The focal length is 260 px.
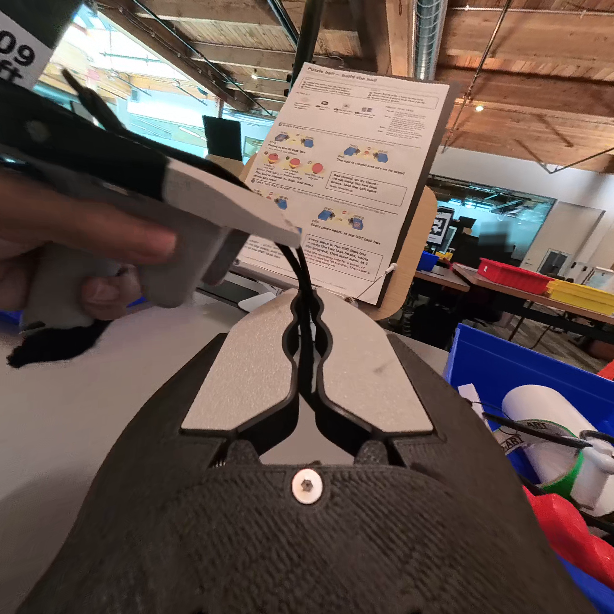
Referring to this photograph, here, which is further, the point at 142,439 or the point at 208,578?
the point at 142,439

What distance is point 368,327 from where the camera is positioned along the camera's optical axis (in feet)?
0.323

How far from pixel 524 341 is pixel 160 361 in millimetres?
4220

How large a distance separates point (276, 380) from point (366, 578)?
4.6 centimetres

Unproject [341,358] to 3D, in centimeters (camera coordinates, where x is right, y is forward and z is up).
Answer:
(1.1, 8.5, -1.7)

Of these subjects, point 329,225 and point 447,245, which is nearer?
point 329,225

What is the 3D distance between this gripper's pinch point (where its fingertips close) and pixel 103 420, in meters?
0.226

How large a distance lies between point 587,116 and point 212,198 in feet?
20.747

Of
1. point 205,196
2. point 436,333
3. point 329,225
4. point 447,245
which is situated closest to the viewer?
point 205,196

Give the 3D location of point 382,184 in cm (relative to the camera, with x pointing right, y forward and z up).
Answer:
(12.3, 41.8, 19.9)

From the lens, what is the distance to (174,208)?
3.93 inches

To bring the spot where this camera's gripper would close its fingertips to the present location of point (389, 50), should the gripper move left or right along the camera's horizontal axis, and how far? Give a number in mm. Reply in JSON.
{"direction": "right", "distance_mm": 1021}

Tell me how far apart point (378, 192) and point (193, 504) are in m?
0.451

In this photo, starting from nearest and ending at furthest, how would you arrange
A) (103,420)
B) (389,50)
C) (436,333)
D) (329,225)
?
(103,420) < (329,225) < (436,333) < (389,50)

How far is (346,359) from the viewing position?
8.4cm

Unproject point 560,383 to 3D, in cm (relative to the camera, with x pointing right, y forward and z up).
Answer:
(35.1, 35.7, -10.7)

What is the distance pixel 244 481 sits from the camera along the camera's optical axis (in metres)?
0.051

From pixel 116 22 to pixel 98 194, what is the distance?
22.292ft

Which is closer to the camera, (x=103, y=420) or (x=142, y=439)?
(x=142, y=439)

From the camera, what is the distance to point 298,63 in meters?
0.714

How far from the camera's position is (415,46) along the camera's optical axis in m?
2.741

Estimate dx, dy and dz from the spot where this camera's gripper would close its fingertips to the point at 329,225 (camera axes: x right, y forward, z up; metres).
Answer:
(0.037, 0.272, 0.124)

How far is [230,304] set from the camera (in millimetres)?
517

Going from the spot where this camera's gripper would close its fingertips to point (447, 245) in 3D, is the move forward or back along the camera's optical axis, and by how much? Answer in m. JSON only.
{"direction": "forward", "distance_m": 2.780}

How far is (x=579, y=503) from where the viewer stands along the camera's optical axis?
0.642ft

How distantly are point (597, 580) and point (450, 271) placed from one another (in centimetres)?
209.3

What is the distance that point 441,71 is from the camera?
4.198 meters
